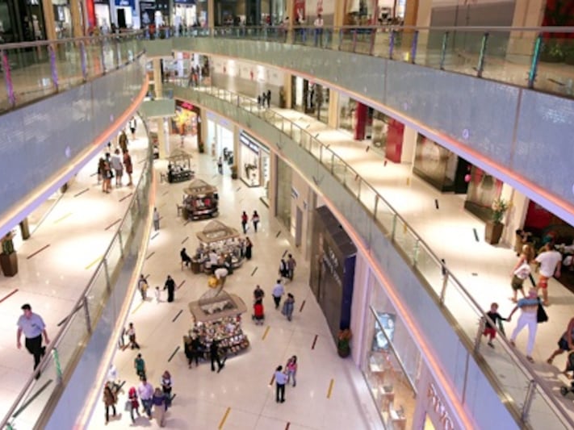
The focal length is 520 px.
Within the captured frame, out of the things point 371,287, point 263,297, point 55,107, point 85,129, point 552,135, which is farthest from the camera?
point 263,297

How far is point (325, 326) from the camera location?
18.2 metres

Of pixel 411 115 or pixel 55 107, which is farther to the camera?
pixel 411 115

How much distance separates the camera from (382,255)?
418 inches

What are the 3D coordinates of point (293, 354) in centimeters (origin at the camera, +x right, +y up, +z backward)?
(20, -440, -1648)

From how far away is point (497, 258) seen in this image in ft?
35.8

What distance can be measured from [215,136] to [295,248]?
53.4 ft

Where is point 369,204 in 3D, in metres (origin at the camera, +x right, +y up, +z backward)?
(1.81, 0.23, -11.48)

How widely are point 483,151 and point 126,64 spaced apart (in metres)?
8.95

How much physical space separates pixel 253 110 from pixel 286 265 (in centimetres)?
757

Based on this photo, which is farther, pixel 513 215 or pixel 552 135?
pixel 513 215

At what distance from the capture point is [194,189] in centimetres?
2680

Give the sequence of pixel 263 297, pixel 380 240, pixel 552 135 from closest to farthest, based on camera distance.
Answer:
pixel 552 135, pixel 380 240, pixel 263 297

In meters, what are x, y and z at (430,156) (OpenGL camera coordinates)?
(4.29, 1.76, -15.60)

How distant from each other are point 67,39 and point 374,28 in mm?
7411

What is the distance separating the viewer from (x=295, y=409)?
46.3ft

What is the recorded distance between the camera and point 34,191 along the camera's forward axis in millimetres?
6851

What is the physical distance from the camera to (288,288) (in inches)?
814

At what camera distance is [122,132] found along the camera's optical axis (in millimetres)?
23615

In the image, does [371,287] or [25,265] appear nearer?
[25,265]

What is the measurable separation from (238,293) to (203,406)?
20.4ft

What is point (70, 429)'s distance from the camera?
260 inches

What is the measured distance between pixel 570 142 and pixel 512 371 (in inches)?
104
